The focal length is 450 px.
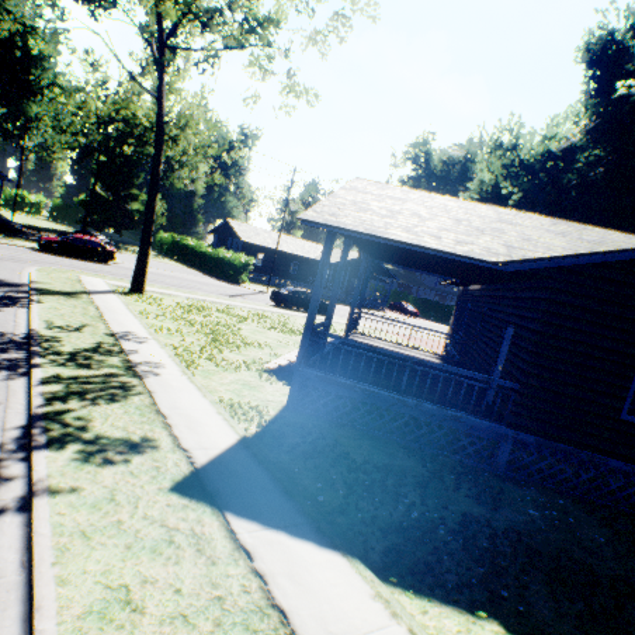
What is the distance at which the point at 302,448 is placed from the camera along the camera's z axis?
8.80 m

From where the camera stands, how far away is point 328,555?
5.51 metres

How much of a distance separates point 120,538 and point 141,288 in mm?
19812

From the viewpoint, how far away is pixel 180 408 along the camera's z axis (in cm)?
910

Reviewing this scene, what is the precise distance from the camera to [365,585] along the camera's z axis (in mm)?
5140

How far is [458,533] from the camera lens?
701cm

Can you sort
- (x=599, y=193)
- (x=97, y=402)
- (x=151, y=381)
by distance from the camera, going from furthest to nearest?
(x=599, y=193) → (x=151, y=381) → (x=97, y=402)

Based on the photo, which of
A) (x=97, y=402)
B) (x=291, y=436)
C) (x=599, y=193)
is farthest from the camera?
(x=599, y=193)

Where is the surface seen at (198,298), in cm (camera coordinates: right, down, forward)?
(-694, -108, 2632)

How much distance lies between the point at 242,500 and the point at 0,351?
7400 millimetres

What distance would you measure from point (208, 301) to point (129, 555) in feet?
73.9

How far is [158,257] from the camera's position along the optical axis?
181 feet

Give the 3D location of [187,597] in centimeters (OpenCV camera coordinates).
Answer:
(-127, 273, 433)

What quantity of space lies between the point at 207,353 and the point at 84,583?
10.4 m

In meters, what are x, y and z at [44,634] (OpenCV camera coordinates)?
(-2.22, 2.58, 3.62)

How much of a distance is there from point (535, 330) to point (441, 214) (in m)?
4.28

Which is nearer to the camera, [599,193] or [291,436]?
[291,436]

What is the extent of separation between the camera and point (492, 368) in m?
12.9

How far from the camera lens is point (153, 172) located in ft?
73.1

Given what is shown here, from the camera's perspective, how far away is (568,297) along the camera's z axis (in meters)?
9.49

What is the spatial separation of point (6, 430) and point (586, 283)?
1096cm

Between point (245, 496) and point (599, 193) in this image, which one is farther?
point (599, 193)

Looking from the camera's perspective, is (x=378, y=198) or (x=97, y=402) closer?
(x=97, y=402)
